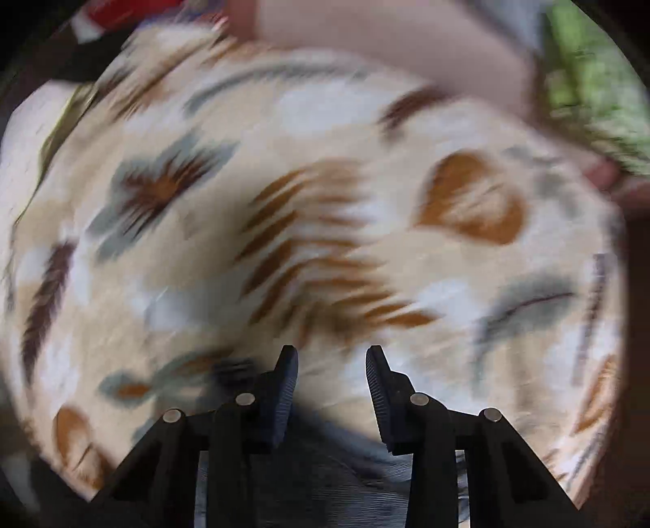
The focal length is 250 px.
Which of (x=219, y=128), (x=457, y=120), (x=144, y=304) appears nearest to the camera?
(x=144, y=304)

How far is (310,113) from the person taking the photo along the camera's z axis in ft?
0.671

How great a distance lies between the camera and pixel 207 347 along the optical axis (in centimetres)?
16.2

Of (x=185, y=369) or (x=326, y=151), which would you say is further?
(x=326, y=151)

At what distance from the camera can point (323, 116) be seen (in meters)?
0.205

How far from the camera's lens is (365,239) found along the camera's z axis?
0.615 ft

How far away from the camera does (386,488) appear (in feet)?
0.485

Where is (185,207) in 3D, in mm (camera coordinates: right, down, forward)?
(-119, -65, 177)

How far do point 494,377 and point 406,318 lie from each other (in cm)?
10.7

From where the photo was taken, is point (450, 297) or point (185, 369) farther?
point (450, 297)

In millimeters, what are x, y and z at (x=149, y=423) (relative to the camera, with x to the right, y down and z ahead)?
(-149, 115, 146)

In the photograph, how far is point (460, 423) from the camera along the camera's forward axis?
0.222ft

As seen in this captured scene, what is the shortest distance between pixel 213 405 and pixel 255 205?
15.6cm

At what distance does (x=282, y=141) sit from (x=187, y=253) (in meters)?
0.127

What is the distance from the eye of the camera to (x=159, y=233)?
0.170 m

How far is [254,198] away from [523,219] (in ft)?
0.903

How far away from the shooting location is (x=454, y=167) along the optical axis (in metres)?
0.207

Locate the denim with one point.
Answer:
[325, 479]
